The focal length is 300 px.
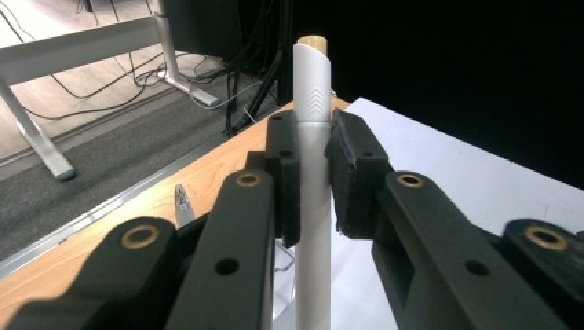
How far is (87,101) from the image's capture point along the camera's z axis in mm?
1592

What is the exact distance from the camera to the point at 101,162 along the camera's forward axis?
49.98 inches

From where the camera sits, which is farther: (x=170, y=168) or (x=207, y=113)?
(x=207, y=113)

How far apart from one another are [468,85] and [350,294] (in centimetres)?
87.7

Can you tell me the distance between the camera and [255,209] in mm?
69

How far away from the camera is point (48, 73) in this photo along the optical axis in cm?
128.1

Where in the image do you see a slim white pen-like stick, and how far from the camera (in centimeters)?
(311, 171), 10.6 centimeters

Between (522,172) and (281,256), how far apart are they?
36.5 cm

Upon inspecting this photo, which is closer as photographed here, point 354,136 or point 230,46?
point 354,136

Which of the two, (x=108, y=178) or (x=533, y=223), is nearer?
(x=533, y=223)

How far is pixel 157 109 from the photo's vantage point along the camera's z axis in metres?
1.594

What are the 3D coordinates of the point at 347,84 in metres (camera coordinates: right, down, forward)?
(0.234, -0.338, 1.252)

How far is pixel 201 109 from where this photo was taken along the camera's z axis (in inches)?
64.13

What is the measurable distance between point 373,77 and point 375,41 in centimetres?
12.9

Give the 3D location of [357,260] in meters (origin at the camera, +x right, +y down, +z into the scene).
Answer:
(0.066, 0.096, 0.300)

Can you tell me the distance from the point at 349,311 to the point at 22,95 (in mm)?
2044

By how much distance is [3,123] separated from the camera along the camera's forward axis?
1399 mm

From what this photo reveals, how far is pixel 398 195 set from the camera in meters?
0.074
